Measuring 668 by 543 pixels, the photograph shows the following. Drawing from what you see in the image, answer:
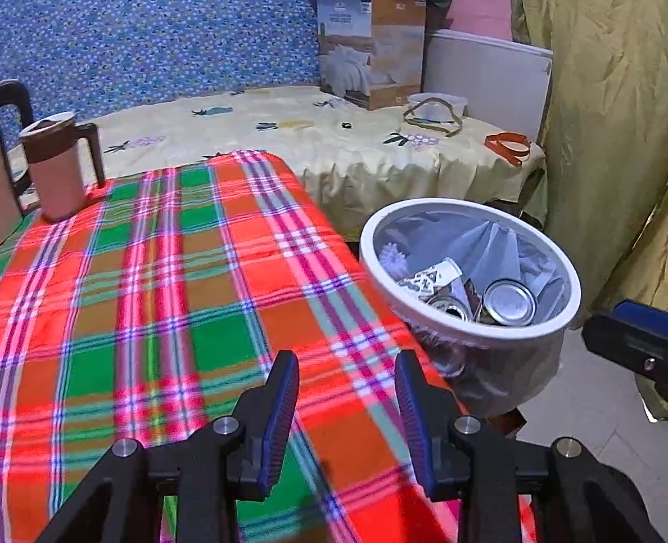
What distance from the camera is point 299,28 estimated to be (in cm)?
131.2

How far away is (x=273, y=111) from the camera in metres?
1.154

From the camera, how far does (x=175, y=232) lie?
0.345 m

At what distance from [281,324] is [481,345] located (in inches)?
6.10

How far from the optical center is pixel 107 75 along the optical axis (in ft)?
3.398

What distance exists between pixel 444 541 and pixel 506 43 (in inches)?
54.75

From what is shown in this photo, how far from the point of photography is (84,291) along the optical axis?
26.3cm

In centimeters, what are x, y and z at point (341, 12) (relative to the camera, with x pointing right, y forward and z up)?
(1.5, 112.1, 105.4)

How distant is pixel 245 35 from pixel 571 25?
4.200 feet

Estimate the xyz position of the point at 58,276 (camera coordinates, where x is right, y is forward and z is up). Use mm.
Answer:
(-288, 276, -5)

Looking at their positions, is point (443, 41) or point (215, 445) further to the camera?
point (443, 41)

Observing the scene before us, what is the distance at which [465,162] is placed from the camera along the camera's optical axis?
83.5 centimetres

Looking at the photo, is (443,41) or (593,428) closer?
(593,428)

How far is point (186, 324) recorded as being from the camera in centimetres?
24.7

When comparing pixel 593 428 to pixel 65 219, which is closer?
pixel 65 219

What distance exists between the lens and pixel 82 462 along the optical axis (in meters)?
0.145

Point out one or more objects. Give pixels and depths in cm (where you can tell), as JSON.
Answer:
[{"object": "cardboard box", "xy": [373, 46], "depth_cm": 111.2}, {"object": "brown-topped mug", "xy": [58, 171]}, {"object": "plaid table", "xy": [128, 314], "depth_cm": 24.8}, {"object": "white trash bin", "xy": [562, 319], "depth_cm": 25.7}, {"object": "yellow sheet", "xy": [365, 145], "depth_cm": 81.9}, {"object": "yellow-green curtain", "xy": [662, 99]}]

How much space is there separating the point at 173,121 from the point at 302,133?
1.731 feet
